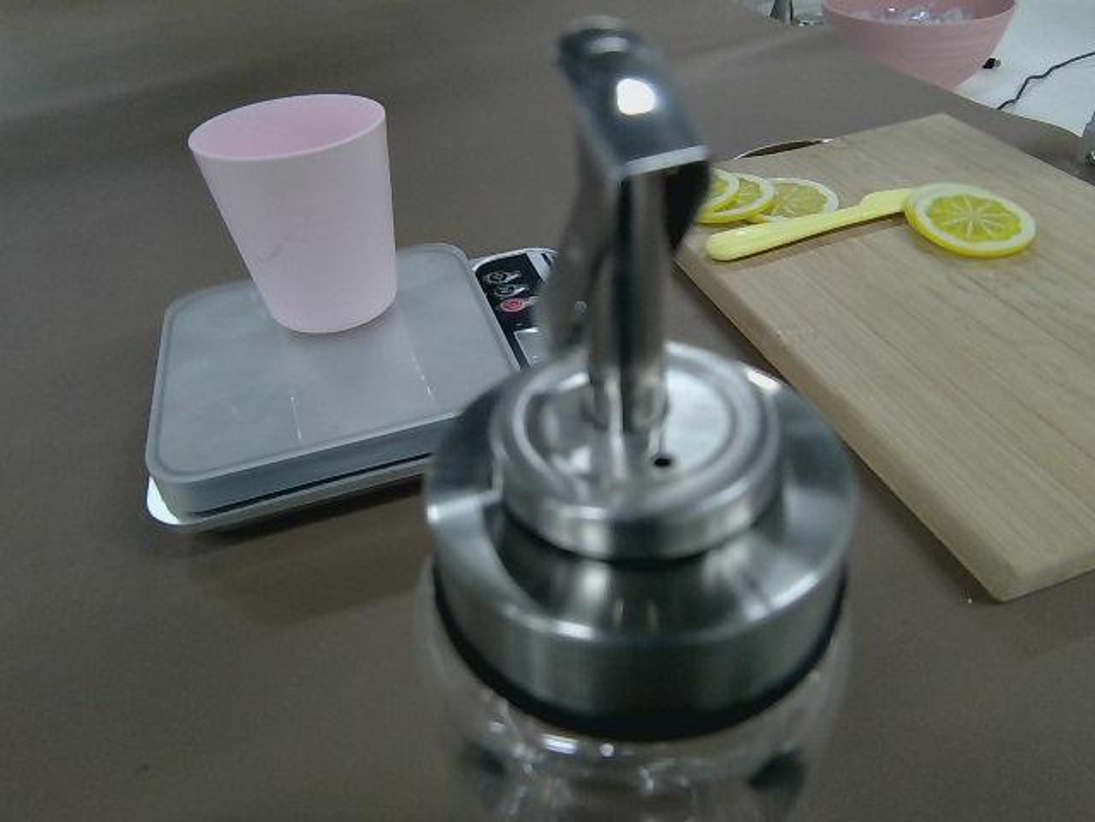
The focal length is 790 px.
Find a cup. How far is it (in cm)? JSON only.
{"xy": [295, 166], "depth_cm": 28.8}
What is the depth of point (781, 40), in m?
0.75
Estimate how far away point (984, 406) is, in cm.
31.5
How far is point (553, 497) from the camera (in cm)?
12.3
